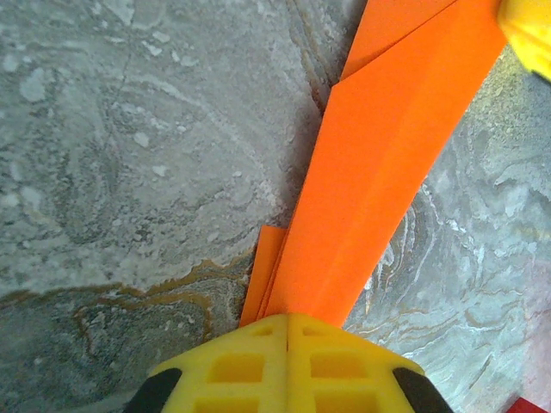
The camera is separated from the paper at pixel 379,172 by 3.5 inches.
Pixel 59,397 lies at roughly 2.6 inches from the camera.
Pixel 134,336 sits 2.8 inches from the camera.
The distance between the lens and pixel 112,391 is 2.8 inches.
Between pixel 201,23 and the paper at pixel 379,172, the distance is 2.2 inches.
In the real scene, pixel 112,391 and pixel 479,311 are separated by 6.5 inches, point to point.
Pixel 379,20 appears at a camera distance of 3.4 inches.
